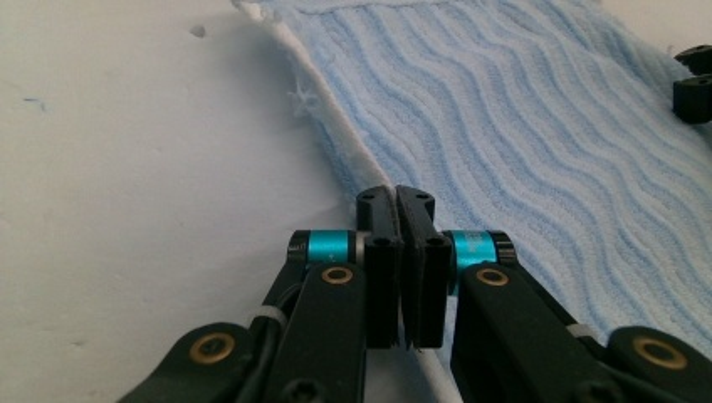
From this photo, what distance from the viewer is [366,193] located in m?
0.10

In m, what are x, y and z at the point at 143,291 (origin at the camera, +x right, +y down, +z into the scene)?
(-0.052, 0.022, 0.088)

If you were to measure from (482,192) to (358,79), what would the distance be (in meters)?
0.07

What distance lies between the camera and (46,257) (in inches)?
3.38

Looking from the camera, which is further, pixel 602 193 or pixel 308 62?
pixel 602 193

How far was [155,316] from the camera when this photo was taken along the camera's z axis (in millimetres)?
86

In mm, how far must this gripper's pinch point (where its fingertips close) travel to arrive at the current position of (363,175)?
18

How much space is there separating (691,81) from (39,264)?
0.28 m

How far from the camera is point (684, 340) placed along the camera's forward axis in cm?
11.3

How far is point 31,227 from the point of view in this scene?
88mm

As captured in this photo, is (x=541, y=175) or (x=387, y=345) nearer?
(x=387, y=345)

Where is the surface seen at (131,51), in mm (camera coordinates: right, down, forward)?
(-76, -51, 123)

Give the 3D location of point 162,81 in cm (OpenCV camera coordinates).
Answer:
(-6.4, -4.0, 12.0)

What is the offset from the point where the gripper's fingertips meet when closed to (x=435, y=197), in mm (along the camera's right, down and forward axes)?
(19, -9, 18)

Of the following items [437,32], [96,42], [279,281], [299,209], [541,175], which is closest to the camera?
[279,281]

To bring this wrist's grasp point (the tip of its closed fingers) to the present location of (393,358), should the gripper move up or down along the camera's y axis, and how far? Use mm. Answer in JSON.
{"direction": "down", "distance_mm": 29}

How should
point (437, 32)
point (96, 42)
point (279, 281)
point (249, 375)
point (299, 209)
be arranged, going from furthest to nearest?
point (437, 32), point (96, 42), point (299, 209), point (279, 281), point (249, 375)

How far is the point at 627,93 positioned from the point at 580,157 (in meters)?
0.07

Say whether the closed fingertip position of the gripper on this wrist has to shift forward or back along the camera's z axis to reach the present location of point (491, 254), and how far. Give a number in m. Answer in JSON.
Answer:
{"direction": "back", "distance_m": 0.033}

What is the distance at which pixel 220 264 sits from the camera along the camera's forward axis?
9.6 cm

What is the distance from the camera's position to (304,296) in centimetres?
6.4

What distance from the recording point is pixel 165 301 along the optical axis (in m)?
0.09

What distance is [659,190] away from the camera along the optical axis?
165 mm

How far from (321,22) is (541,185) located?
4.62 inches

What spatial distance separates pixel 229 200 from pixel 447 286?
6.5 centimetres

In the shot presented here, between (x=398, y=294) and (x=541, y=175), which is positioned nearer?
(x=398, y=294)

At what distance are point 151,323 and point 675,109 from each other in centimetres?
26.4
